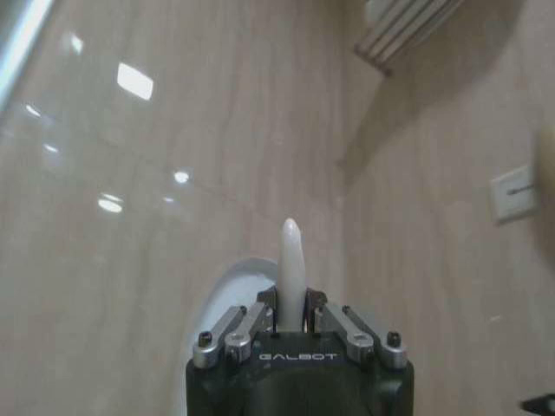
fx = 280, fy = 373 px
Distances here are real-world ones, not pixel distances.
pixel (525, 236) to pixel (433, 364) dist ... 32.7 centimetres
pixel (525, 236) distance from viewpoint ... 64.9 centimetres
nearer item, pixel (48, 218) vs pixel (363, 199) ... Pixel (48, 218)
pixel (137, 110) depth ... 79.9 centimetres
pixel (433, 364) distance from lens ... 75.1 centimetres
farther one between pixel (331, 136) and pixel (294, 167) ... Pixel (331, 136)
